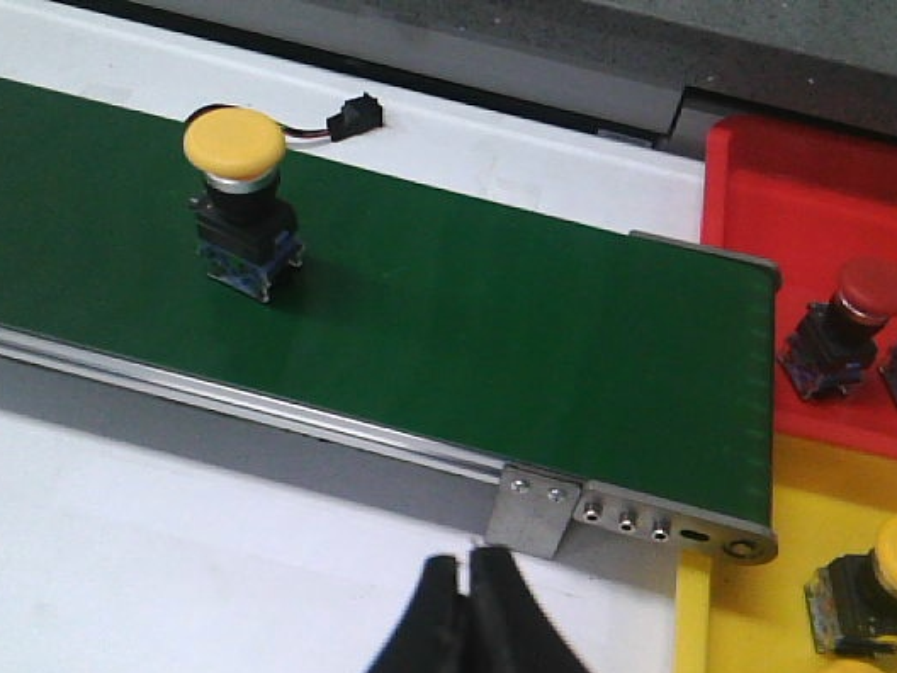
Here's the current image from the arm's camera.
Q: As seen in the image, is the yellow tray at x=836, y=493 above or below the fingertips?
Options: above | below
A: above
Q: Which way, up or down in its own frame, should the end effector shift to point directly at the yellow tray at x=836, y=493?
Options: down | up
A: down
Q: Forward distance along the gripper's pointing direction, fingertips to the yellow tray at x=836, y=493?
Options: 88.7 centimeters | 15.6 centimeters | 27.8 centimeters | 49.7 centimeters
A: 27.8 centimeters
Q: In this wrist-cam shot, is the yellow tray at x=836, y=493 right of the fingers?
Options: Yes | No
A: Yes
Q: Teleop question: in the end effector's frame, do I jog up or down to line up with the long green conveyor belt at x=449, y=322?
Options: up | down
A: down
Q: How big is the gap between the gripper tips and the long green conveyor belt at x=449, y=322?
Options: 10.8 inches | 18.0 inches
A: 10.8 inches
